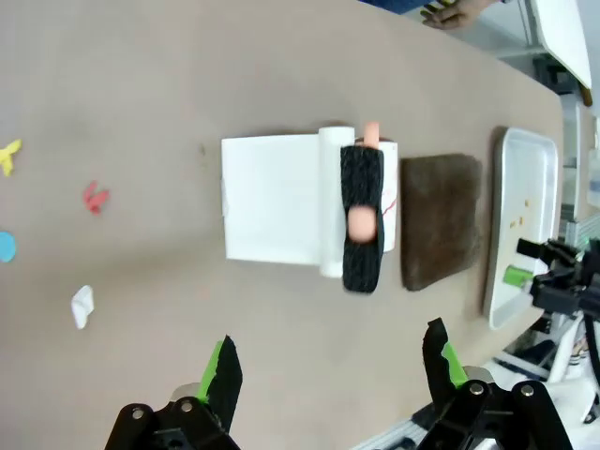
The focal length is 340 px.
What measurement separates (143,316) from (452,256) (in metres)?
0.396

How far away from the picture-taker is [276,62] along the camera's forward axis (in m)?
0.288

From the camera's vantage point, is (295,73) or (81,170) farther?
(295,73)

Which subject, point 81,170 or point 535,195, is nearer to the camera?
point 81,170

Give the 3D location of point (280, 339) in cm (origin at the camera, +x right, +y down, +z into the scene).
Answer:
(-2.0, 11.4, 34.1)

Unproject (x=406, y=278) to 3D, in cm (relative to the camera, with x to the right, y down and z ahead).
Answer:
(13.4, 6.1, 41.4)

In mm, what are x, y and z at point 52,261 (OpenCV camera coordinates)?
(-197, 25, 220)

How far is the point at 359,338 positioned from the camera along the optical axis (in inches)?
15.69

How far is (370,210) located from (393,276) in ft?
0.827

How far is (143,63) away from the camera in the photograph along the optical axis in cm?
23.2

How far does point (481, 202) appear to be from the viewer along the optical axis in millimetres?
492

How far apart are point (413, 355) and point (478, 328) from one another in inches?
7.58

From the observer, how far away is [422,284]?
42.2 cm

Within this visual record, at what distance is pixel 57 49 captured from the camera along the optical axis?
192mm

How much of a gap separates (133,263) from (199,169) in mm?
96

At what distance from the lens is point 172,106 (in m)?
0.251

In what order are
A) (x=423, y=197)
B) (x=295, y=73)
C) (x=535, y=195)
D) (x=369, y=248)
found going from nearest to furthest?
1. (x=369, y=248)
2. (x=295, y=73)
3. (x=423, y=197)
4. (x=535, y=195)

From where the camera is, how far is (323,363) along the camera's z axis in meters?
0.377

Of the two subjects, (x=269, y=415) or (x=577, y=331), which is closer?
(x=269, y=415)

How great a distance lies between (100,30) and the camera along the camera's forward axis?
207 mm

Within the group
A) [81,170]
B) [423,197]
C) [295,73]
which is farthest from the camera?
[423,197]

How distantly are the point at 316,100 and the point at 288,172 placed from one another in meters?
0.100

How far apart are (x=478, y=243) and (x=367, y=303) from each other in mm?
225
